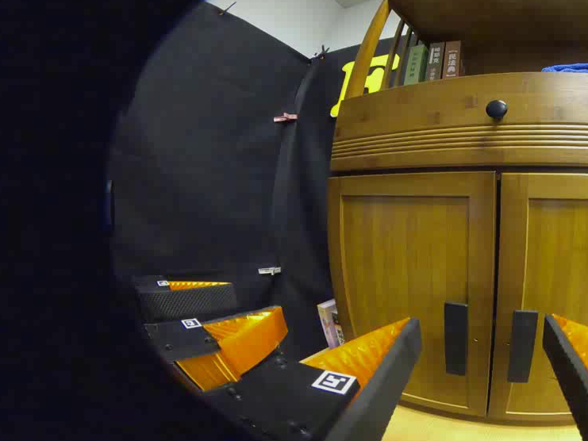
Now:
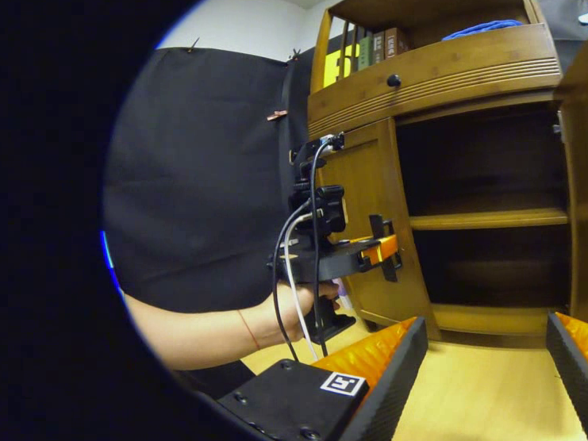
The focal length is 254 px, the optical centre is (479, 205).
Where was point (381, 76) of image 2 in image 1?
[469, 99]
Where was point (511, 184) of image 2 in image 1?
hidden
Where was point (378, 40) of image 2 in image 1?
[436, 51]
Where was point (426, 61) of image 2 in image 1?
[546, 95]
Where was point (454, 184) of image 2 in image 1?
hidden
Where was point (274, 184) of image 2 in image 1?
[265, 198]
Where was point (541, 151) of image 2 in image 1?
out of view
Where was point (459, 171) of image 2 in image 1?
hidden
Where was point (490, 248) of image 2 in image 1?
hidden
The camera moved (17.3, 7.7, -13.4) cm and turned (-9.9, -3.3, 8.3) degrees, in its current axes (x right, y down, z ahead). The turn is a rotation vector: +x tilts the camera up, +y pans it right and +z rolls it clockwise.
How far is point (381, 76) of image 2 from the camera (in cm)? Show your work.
Same point in image 1: (469, 99)
Lens distortion: too large to triangulate
Estimated depth: about 42.1 cm
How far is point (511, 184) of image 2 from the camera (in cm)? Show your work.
Same point in image 1: hidden, so can't triangulate
Estimated depth: about 74.8 cm
